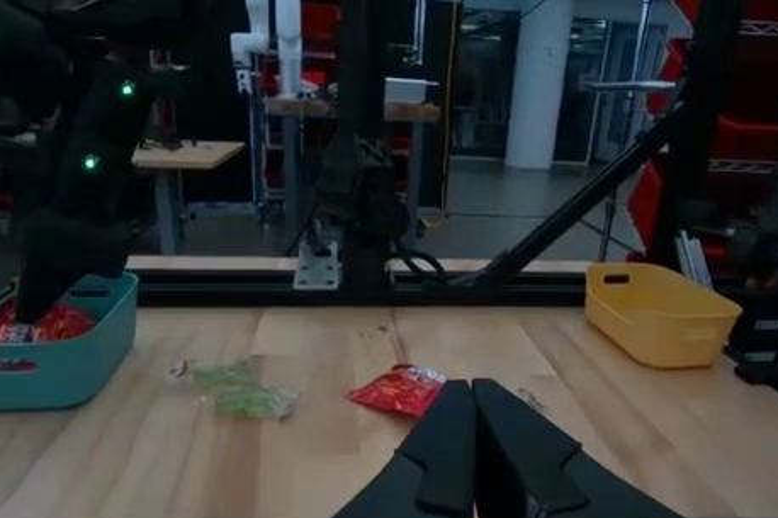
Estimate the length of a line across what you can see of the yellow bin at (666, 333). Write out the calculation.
True size ≈ 15.4 cm
Edge pixels: (586, 281), (720, 348)
Size in the image = √((720 - 586)² + (348 - 281)²) = 150 px
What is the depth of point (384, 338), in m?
0.550
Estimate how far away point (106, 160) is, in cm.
38.8
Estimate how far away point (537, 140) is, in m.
5.199
